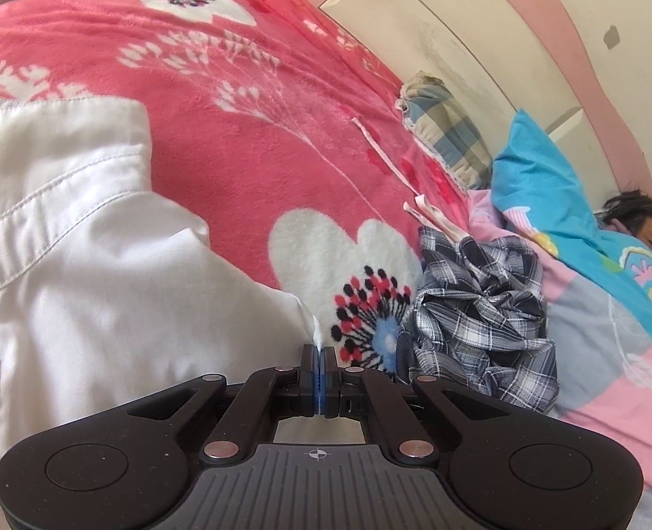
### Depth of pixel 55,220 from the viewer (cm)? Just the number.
9.5

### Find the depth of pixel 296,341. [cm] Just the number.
14.4

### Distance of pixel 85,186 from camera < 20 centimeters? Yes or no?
Yes

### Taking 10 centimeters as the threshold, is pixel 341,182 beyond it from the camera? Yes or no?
Yes

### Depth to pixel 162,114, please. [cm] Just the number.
18.9

